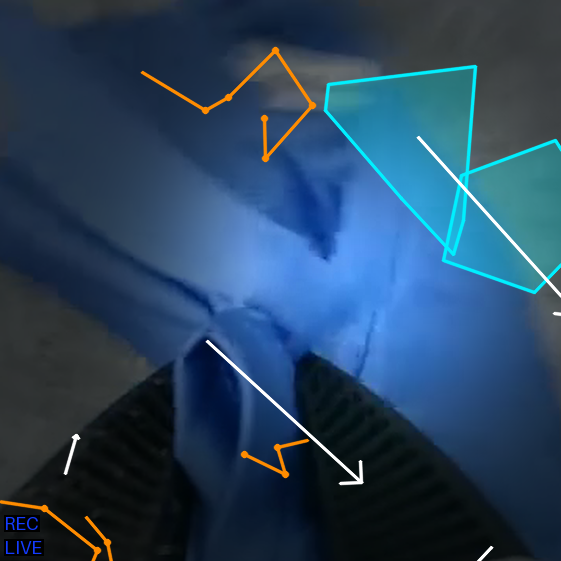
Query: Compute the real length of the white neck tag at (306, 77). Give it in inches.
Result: 1.2 inches
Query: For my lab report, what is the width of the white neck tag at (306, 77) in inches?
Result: 0.5 inches
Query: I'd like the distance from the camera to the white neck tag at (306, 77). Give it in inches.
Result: 6.3 inches
